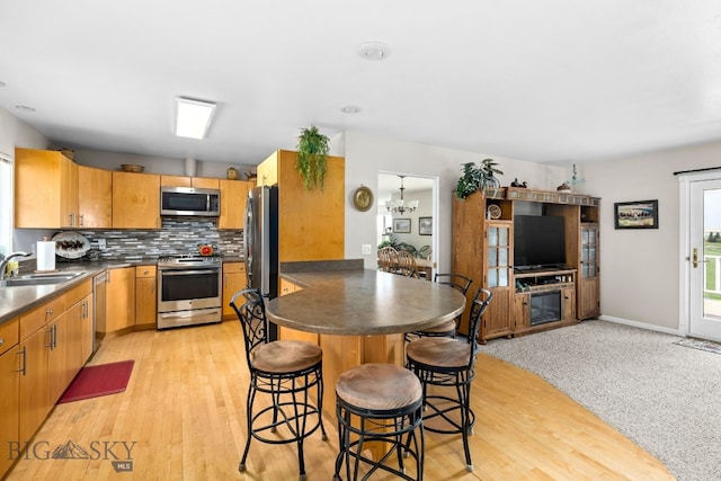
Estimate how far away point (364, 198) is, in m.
3.824
